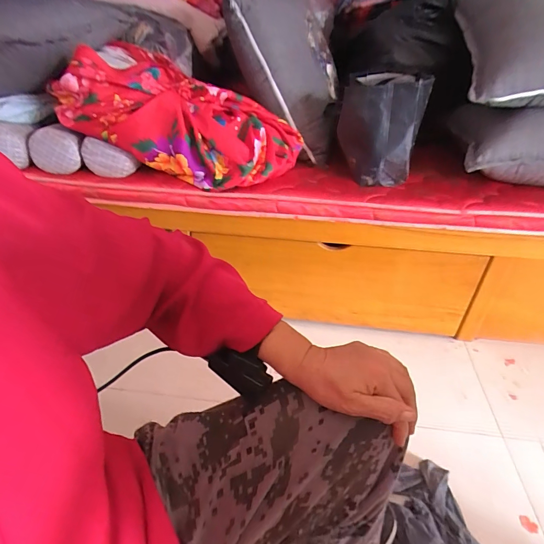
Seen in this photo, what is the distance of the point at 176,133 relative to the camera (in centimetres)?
91.6

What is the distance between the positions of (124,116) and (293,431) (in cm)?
85.7

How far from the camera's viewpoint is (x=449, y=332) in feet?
3.913

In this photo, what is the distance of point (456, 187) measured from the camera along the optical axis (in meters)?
1.047

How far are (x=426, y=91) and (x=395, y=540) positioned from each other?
41.45 inches

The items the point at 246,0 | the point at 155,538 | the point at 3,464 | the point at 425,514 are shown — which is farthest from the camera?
the point at 246,0

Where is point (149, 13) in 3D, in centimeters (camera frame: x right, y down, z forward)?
(-39.4, -83.5, 114.9)

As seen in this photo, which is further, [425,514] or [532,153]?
[532,153]

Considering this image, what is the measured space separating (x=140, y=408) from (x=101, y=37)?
108.4cm

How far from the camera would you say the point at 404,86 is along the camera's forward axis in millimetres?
915

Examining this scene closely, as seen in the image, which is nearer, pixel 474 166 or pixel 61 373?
pixel 61 373

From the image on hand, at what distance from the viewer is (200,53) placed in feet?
4.150

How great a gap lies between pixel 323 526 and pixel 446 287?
0.861 metres

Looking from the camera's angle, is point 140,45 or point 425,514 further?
point 140,45

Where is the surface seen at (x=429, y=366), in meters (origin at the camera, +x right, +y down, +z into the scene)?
(0.487, 0.292, 1.103)

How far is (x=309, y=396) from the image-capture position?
37.3 centimetres

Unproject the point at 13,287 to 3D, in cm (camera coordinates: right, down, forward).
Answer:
(-16.6, 1.0, 22.9)

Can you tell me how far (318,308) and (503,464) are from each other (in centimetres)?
62.0

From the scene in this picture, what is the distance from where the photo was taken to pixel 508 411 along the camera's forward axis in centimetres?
98.8

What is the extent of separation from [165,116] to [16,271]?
0.786 metres

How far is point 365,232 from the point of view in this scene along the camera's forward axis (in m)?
0.986

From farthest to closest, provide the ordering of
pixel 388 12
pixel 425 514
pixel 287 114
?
pixel 388 12 → pixel 287 114 → pixel 425 514

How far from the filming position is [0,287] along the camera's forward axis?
223 mm
